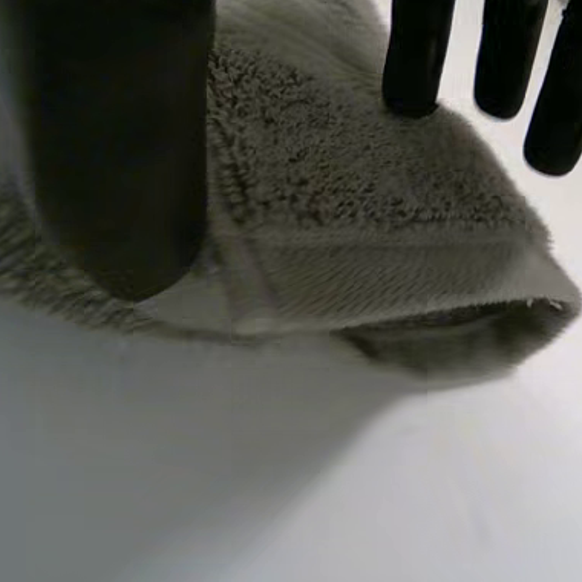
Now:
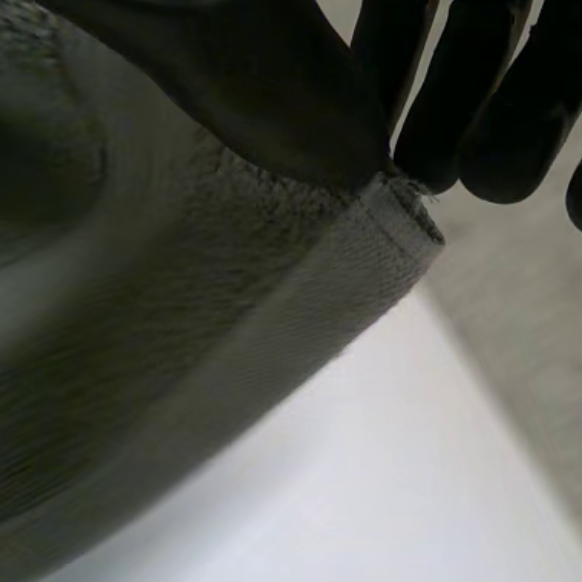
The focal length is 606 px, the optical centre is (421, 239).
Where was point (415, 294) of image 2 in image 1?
out of view
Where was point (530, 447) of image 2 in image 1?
out of view
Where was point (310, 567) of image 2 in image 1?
out of view
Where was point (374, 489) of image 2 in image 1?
out of view
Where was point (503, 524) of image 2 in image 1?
out of view
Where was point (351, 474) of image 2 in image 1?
out of view
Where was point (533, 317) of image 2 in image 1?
out of view
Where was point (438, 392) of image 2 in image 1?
out of view
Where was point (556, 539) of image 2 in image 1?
out of view
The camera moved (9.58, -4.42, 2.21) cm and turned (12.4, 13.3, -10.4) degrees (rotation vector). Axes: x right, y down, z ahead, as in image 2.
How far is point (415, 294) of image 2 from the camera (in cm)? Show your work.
In image 1: out of view, so can't triangulate
Estimated depth ~ 67.6 cm
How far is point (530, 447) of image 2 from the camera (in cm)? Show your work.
In image 1: out of view, so can't triangulate
Estimated depth ~ 66.7 cm
